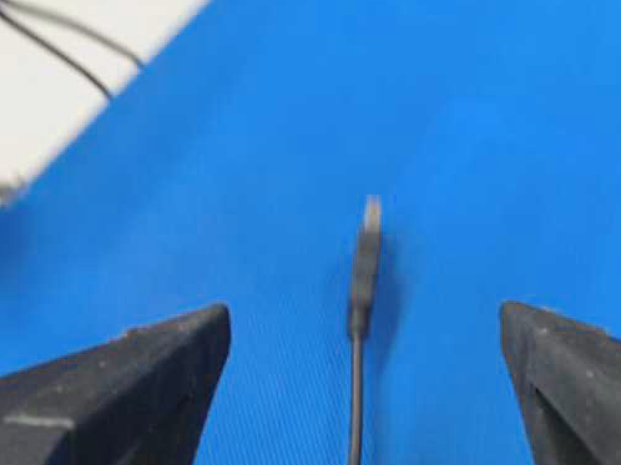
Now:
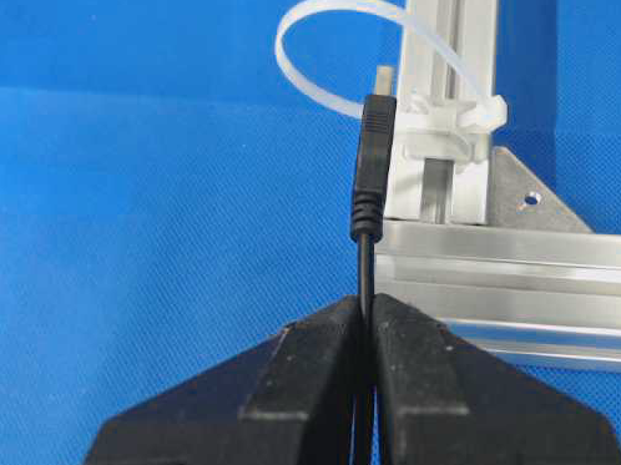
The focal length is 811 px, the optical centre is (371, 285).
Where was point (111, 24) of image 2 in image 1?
out of view
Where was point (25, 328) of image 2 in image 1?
out of view
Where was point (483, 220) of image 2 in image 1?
out of view
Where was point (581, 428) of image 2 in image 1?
on the gripper
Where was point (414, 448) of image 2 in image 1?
on the gripper
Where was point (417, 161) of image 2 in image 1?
out of view
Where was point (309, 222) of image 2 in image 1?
out of view
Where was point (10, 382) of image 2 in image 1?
out of view
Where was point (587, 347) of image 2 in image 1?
out of view
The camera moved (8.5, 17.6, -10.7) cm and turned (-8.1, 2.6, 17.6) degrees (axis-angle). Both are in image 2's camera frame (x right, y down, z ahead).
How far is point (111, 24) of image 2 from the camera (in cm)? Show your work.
Match in image 1: out of view, so can't triangulate
Depth: about 29.8 cm
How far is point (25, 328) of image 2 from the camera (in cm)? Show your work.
Match in image 1: out of view, so can't triangulate
Depth: about 24.5 cm
